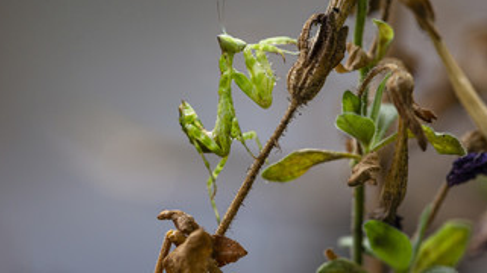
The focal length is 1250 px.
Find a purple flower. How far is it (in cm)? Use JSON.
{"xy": [480, 167], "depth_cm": 17.4}
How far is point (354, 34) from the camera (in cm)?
16.2
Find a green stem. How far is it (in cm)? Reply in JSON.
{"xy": [363, 97], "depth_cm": 16.6}
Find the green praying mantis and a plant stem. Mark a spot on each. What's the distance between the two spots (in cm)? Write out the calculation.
Green praying mantis: pixel (225, 102), depth ≈ 17.5 cm
Plant stem: pixel (255, 170), depth ≈ 15.9 cm
Difference in the image plane ≈ 0.9 cm
Depth difference = 17.5 - 15.9 = 1.6 cm
Straight-line distance = √(difference in the image plane² + depth difference²) = √(0.9² + 1.6²) = 1.8 cm
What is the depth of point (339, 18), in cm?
15.8
